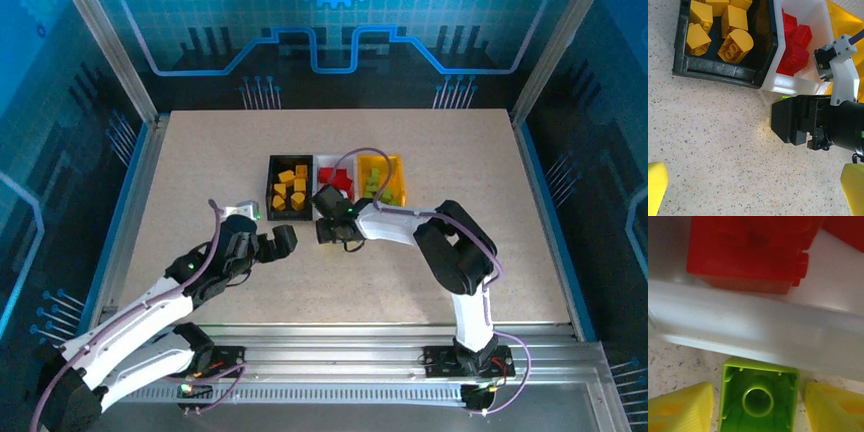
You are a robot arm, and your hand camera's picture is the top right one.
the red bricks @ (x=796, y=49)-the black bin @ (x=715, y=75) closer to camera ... black bin
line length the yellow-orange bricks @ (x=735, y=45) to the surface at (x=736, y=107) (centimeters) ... 9
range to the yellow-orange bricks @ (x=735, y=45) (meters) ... 0.24
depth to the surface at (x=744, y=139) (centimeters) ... 25
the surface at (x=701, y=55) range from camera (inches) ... 10
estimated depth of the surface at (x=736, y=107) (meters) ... 0.26
